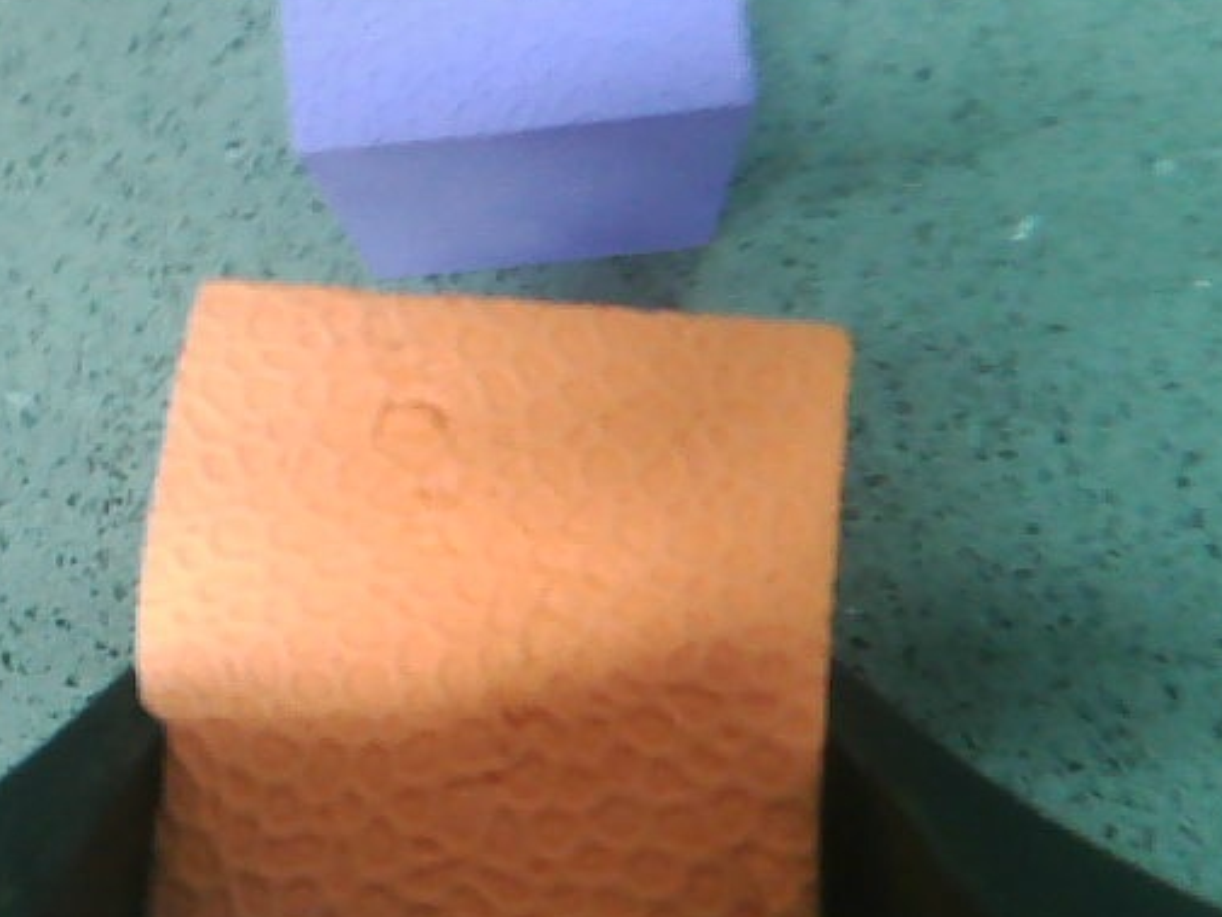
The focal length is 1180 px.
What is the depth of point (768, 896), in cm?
8.9
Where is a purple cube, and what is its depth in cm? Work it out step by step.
Location: (516, 93)
Endpoints: (292, 105), (750, 64)
Size in the image = √((750 − 292)² + (105 − 64)²) = 460 px
Physical size ≈ 6.0 cm
Distance from the camera = focal length × physical size / size in the image = 1180 × 6.0 / 460 = 15.4 cm
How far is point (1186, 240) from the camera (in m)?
0.20
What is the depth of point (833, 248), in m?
0.21
